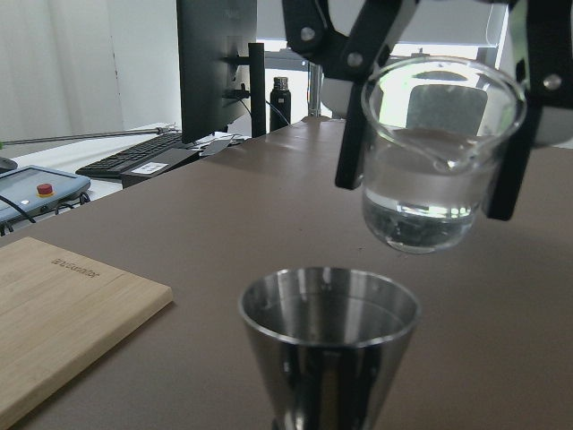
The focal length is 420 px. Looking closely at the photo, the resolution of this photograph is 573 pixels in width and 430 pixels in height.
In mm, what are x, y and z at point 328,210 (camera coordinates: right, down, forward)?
(67, -10, 674)

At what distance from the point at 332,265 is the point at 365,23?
15.38 inches

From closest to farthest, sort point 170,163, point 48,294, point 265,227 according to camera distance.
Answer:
point 48,294 < point 265,227 < point 170,163

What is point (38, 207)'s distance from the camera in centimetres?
84.9

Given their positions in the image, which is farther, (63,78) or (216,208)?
(63,78)

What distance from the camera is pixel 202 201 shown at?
698 millimetres

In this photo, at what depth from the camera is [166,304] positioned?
0.43 meters

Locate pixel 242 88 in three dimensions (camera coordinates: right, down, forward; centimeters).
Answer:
(-12.7, -36.6, 118.0)

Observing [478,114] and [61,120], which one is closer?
[478,114]

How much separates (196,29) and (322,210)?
0.49m

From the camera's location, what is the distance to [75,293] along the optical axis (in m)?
0.42

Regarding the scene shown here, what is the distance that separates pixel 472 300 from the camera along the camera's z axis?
455mm

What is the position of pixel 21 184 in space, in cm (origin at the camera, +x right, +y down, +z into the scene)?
(-61.1, -7.4, 95.4)

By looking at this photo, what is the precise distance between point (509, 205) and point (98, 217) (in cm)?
60.6

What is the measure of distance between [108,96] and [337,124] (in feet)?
5.01

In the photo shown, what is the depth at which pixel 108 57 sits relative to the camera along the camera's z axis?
2.17 metres

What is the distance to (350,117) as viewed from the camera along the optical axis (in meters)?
0.16

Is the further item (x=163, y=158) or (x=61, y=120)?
(x=61, y=120)

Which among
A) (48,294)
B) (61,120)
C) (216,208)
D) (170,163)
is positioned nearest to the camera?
(48,294)

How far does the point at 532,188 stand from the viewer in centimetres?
79.1

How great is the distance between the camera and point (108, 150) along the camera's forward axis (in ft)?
4.29

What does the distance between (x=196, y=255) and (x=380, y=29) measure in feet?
1.41
